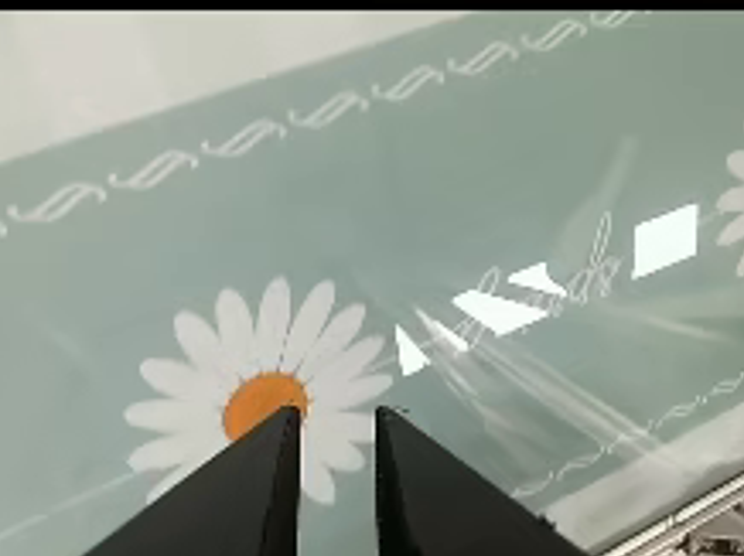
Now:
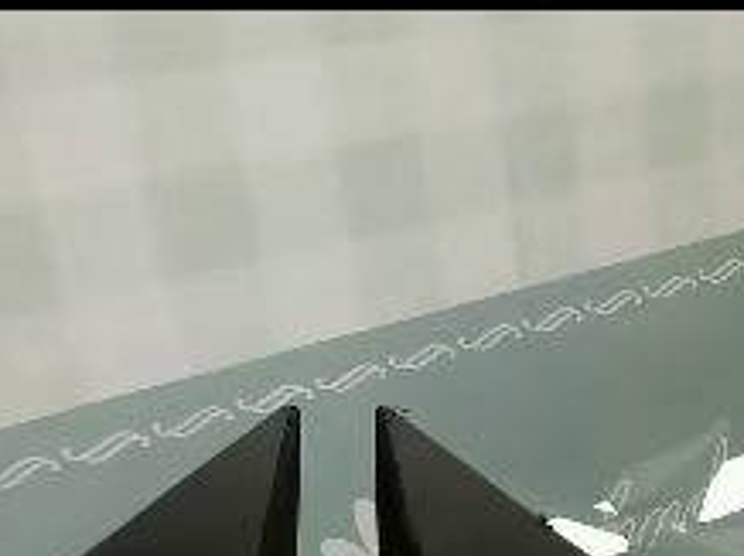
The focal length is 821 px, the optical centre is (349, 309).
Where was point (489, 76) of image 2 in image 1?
out of view
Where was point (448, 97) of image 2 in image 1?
out of view
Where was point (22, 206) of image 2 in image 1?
out of view
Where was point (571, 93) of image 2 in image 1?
out of view
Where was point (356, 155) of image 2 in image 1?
out of view
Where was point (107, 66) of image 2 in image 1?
out of view
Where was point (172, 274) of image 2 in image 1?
out of view
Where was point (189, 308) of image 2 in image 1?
out of view
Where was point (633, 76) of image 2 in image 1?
out of view
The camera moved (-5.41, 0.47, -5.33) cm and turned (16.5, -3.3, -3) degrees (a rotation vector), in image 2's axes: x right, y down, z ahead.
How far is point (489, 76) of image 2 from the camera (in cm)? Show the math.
Match in image 1: out of view, so can't triangulate
Depth by eye ≈ 35.5 cm
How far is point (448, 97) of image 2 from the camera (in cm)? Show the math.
Match in image 1: out of view, so can't triangulate
Depth by eye ≈ 34.9 cm
